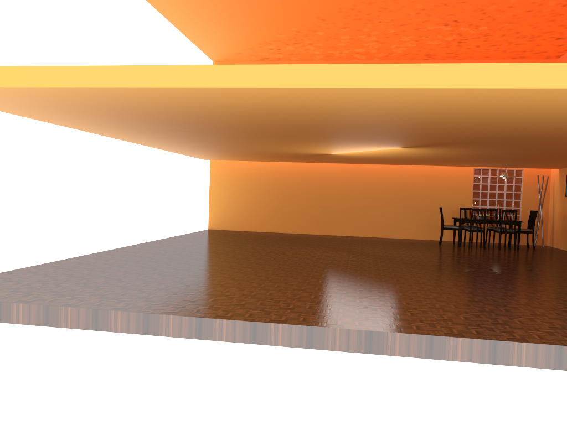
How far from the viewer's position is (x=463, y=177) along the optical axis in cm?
1138

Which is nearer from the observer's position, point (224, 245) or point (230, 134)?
point (230, 134)

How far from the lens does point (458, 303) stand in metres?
4.53

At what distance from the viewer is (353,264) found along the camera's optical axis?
692 centimetres

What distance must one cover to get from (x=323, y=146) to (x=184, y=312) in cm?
440

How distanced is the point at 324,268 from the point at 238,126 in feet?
7.13

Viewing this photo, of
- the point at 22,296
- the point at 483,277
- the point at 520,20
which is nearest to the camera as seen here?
the point at 22,296

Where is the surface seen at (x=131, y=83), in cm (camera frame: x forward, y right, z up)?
(372, -115, 97)

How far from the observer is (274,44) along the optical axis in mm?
10650

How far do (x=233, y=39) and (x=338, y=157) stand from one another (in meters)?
3.42

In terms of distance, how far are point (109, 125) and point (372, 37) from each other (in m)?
6.11

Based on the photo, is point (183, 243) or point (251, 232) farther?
point (251, 232)

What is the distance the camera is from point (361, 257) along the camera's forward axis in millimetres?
7792

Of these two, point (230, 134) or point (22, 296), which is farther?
point (230, 134)

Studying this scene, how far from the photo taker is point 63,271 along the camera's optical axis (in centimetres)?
545

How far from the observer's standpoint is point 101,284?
4810 mm

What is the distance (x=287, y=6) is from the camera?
27.9 ft

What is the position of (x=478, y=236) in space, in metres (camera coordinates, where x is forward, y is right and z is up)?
(11.37, 4.52, -0.56)

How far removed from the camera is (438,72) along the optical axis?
336 cm

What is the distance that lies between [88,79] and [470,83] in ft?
9.21

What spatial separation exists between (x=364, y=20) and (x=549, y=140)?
14.4ft

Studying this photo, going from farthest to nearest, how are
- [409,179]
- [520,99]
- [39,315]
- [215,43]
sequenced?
[409,179] > [215,43] > [39,315] > [520,99]

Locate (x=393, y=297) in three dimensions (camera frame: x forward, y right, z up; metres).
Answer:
(4.67, 1.05, -0.81)
